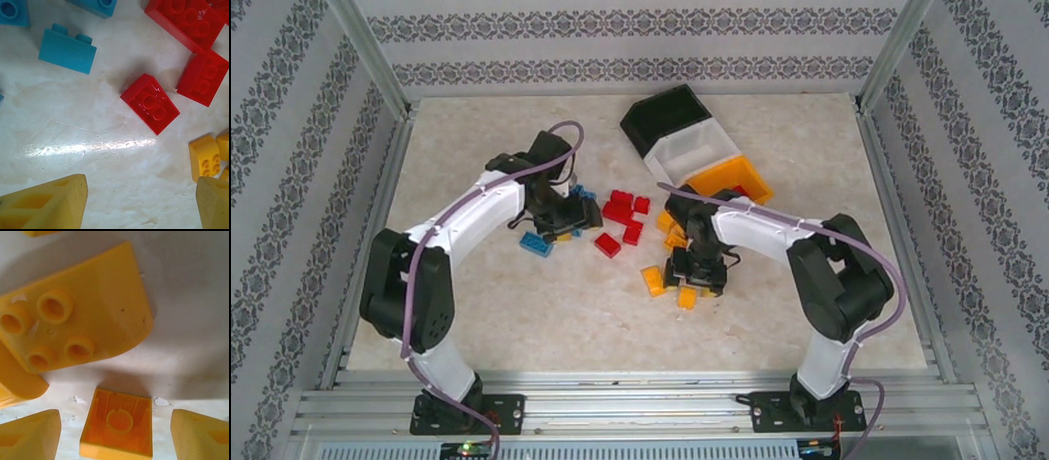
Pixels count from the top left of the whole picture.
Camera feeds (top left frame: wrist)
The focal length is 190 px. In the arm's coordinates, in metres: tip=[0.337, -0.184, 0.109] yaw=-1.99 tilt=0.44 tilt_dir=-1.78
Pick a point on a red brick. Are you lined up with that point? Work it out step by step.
Red brick: pixel (150, 103)
Where the gripper would land: (98, 119)
Offset right in the image ≈ 0.042 m
Offset up in the image ≈ 0.016 m
Image right, in the arm's axes = (cos(yaw), sin(yaw)) = (cos(-1.99), sin(-1.99)) = (-0.407, -0.913)
Image up, in the arm's axes = (-sin(yaw), cos(yaw)) = (0.913, -0.407)
Move = offset right × image right + offset up × image up = 0.042 × (-0.407, -0.913) + 0.016 × (0.913, -0.407) = (-0.002, -0.045) m
Target = tip + move = (0.337, -0.184) + (-0.002, -0.045) = (0.335, -0.229) m
Distance to move = √((-0.002)² + (-0.045)²) = 0.045 m
Lined up (within 0.02 m)? 0.045 ≥ 0.02, so no
